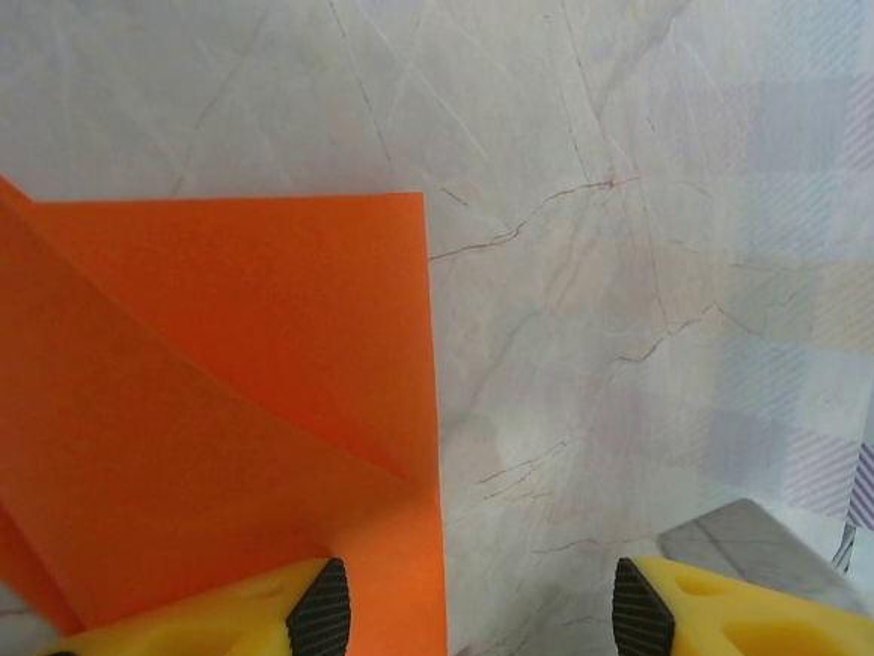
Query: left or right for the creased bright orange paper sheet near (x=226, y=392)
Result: To center on the creased bright orange paper sheet near (x=226, y=392), the arm must translate left.
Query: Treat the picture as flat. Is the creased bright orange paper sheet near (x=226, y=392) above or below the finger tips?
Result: In the picture, the creased bright orange paper sheet near (x=226, y=392) is above the finger tips.
